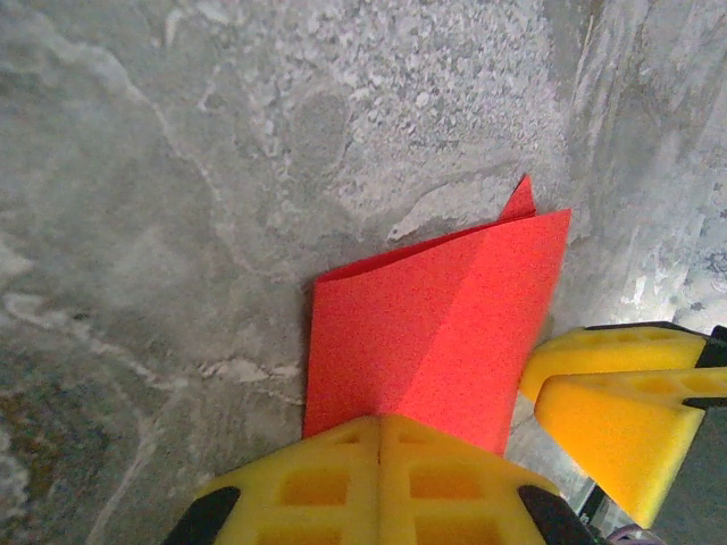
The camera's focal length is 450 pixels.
Prompt: how far point (567,471) from point (475,327)
A) 24.9 inches
B) 42.3 inches
C) 14.7 inches
D) 8.6 inches
Response: D)

Prompt: Would point (545,352) be more than 3 inches from the camera in this shot?
A) Yes
B) No
Response: A)

Prompt: Depth to point (412,90), please.
A) 2.9 inches
B) 1.4 inches
Response: A)

Prompt: Checking: how far is point (412,90) from point (534,52)?
A) 1.7 inches
B) 1.2 inches
Response: A)

Prompt: Is the separation between point (567,471) and the camera under 6 inches?
A) No
B) Yes
Response: A)

Prompt: How far from the camera would you say point (475,327) is?
A) 4.5 inches
B) 6.7 inches
Response: A)

